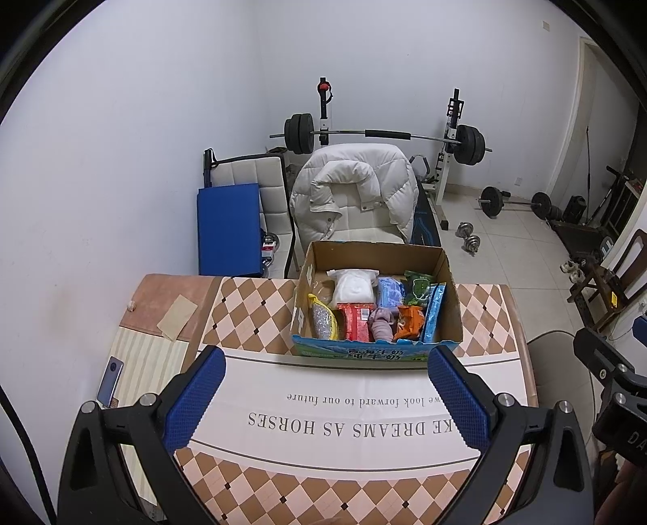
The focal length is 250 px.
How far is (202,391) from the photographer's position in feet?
0.288

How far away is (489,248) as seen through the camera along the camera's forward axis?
1664mm

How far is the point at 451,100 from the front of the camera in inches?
50.86

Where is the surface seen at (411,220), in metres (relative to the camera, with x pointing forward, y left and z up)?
(1.129, -0.416, 0.259)

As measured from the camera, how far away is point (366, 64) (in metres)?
1.364

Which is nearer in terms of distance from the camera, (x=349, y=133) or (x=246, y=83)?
(x=246, y=83)

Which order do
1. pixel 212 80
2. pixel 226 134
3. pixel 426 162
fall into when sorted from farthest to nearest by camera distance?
pixel 426 162 > pixel 226 134 > pixel 212 80

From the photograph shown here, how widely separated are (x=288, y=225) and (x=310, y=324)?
749 mm

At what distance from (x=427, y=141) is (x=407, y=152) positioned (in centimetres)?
21.6

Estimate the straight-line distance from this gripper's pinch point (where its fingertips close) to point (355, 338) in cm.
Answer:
39.2

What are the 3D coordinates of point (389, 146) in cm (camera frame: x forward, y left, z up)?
(98.3, -29.1, 57.0)

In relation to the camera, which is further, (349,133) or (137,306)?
(349,133)

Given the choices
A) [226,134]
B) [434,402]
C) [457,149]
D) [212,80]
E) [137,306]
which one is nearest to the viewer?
[434,402]

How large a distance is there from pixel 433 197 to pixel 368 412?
80.90 inches

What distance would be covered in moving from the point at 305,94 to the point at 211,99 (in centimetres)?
95.7

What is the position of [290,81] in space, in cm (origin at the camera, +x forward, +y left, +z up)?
(151.3, 27.2, 151.5)

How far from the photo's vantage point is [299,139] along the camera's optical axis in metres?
1.542

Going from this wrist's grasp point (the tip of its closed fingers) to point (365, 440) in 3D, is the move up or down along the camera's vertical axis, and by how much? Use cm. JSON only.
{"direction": "down", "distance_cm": 29.2}

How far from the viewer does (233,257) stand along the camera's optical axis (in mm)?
1043

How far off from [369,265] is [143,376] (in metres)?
0.679

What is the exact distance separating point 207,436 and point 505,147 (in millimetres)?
2772

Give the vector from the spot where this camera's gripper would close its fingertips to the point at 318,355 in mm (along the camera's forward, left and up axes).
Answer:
(383, 12, -140)

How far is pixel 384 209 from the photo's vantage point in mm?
1136

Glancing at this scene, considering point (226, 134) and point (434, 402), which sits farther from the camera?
point (226, 134)

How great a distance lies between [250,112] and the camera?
4.535ft

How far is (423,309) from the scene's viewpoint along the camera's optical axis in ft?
1.744

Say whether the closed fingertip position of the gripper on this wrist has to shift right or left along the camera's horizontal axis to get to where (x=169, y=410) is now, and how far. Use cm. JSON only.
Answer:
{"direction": "left", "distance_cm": 5.4}
